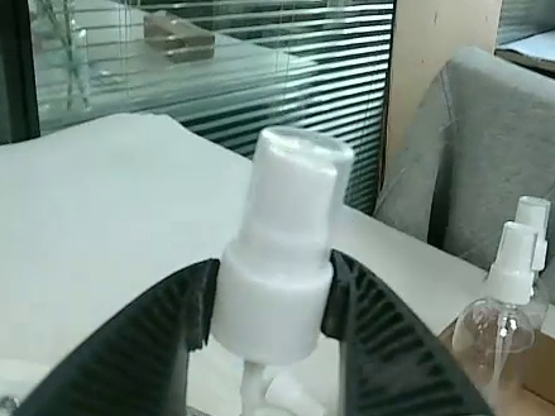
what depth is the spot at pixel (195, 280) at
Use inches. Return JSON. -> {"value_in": 4.6}
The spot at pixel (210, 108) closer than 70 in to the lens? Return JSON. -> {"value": true}
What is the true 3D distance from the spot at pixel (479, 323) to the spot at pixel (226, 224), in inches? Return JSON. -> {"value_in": 11.6}
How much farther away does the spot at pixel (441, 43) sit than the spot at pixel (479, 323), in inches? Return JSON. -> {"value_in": 33.7}
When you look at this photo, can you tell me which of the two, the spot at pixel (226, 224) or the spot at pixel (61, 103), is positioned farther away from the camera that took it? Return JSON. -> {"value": "spot at pixel (61, 103)"}
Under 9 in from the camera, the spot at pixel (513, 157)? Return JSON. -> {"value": false}
